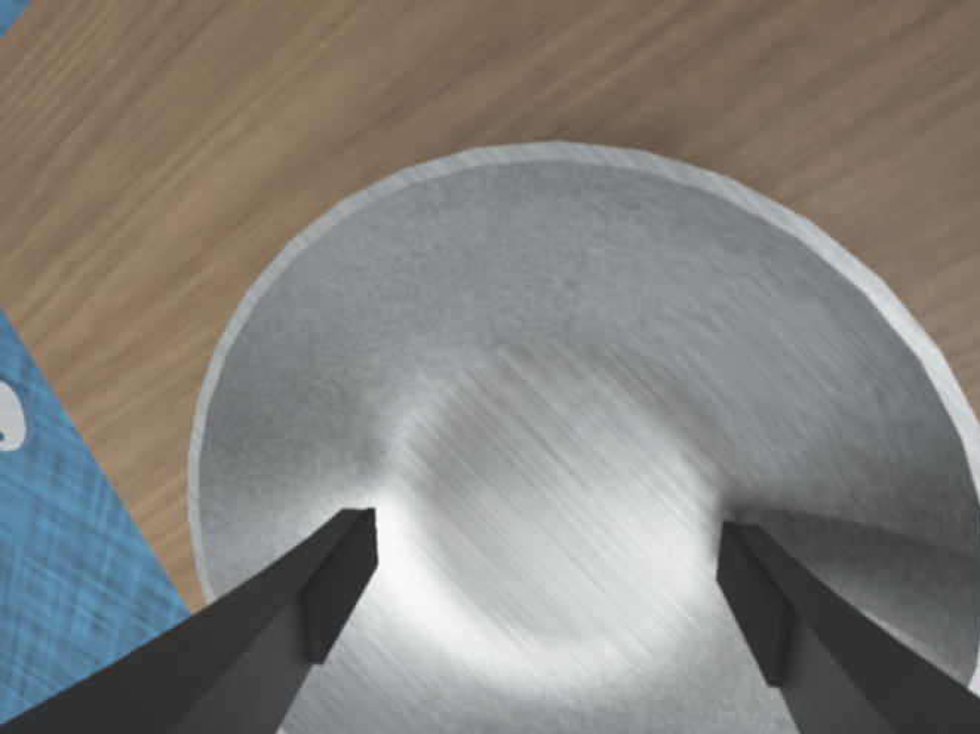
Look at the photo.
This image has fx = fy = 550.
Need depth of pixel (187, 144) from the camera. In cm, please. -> Close to 15.7cm.
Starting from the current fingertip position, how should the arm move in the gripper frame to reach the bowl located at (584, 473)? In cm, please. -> Head 1.0cm to the right, 1.3cm up and 1.3cm forward.
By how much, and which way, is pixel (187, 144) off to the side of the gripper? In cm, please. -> Probably 10.4cm to the left.
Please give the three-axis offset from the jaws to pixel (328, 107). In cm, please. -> About 5.9cm to the left, 10.5cm up and 3.6cm forward.
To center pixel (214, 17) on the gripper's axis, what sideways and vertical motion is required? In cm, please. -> Jog 9.1cm to the left and 13.0cm up.
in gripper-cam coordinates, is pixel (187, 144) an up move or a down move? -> In the picture, up.
